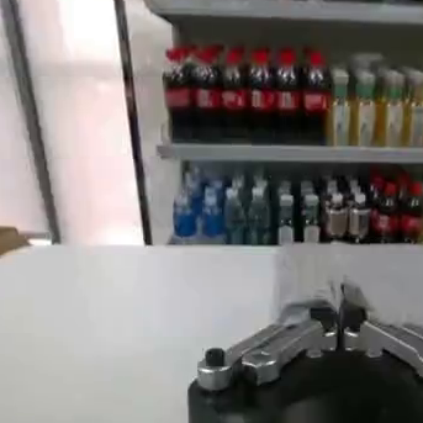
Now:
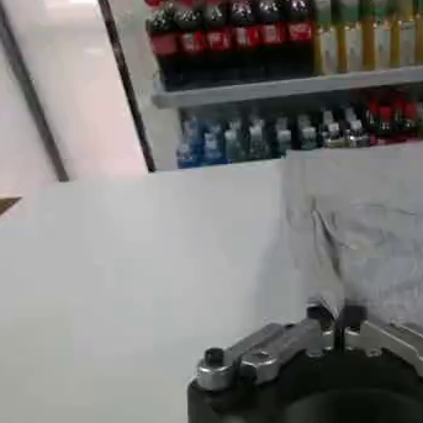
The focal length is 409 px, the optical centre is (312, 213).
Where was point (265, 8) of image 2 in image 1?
[283, 75]
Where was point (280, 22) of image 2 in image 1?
[296, 91]
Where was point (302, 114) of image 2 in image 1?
[306, 180]
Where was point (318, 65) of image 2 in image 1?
[329, 136]
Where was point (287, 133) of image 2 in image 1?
[290, 199]
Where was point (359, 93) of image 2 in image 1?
[366, 166]
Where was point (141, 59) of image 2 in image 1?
[152, 107]
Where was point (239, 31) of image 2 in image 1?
[255, 94]
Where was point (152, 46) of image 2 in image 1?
[166, 98]
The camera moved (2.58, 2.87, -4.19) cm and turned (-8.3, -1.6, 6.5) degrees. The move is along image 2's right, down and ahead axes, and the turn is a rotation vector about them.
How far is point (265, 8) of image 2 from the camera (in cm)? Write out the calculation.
Same point in image 1: (283, 75)
Lens distortion: small
With the camera's turn undone = (283, 75) rotated by (8.3, 1.6, -6.5) degrees = (273, 10)
Disparity in x = 273 - 265 = 8 px, too small to triangulate
Estimated depth ≈ 103.8 cm
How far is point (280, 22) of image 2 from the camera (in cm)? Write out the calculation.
Same point in image 1: (296, 91)
Lens distortion: small
With the camera's turn undone = (296, 91) rotated by (8.3, 1.6, -6.5) degrees = (289, 26)
Disparity in x = 289 - 280 = 9 px, too small to triangulate
Estimated depth ≈ 106.2 cm
